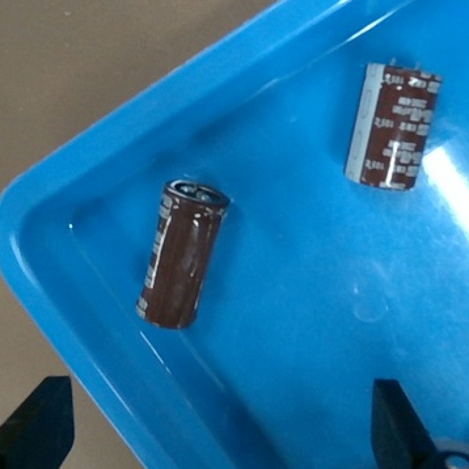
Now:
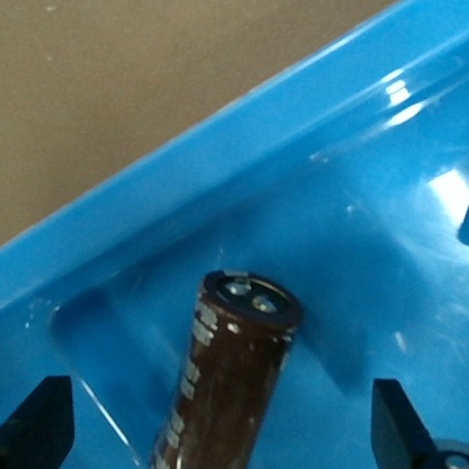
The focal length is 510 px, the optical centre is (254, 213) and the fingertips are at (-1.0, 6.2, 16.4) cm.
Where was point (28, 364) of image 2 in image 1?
[55, 244]
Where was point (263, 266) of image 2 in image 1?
[207, 178]
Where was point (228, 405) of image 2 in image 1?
[182, 258]
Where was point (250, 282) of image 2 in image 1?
[197, 187]
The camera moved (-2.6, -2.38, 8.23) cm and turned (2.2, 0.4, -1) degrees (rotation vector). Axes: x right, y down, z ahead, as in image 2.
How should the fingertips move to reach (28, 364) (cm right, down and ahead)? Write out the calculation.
Match in image 1: (55, 244)
Lens distortion: small
Corrected for the turn = (55, 244) rotated by (-2.2, -0.4, 1) degrees = (50, 260)
Shift in y = 260 − 364 = -104 px
Pixels from centre = 260 − 213 = 47 px
Depth = (focal length × move down − pixels from centre × move ahead) / shift = (510 × (-2.38) − 47 × 8.23) / (-104) = (-1213.8 − 386.81) / (-104) = -1600.61 / (-104) = 15.4 cm
Right of the camera = (x − centre x) × depth / focal length = (28 − 254) × 15.4 / 510 = -6.8 cm
Down from the camera = (y − centre y) × depth / focal length = (364 − 213) × 15.4 / 510 = 4.6 cm
From the fingertips = (right, down, depth) − fingertips = (-6.8, 4.6, 15.4) − (-1.0, 6.2, 16.4) = (-5.8, -1.6, -1.0) cm
Is that point where the fingertips would close? no
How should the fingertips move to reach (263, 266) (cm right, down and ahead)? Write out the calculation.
Match in image 1: (207, 178)
Lens distortion: small
Corrected for the turn = (207, 178) rotated by (-2.2, -0.4, 1) degrees = (204, 197)
Shift in y = 197 − 266 = -69 px
Pixels from centre = 197 − 213 = -16 px
Depth = (focal length × move down − pixels from centre × move ahead) / shift = (510 × (-2.38) − (-16) × 8.23) / (-69) = (-1213.8 − (-131.68)) / (-69) = -1082.12 / (-69) = 15.7 cm
Right of the camera = (x − centre x) × depth / focal length = (263 − 254) × 15.7 / 510 = 0.3 cm
Down from the camera = (y − centre y) × depth / focal length = (266 − 213) × 15.7 / 510 = 1.6 cm
From the fingertips = (right, down, depth) − fingertips = (0.3, 1.6, 15.7) − (-1.0, 6.2, 16.4) = (1.3, -4.6, -0.7) cm
Is that point where the fingertips would close? no
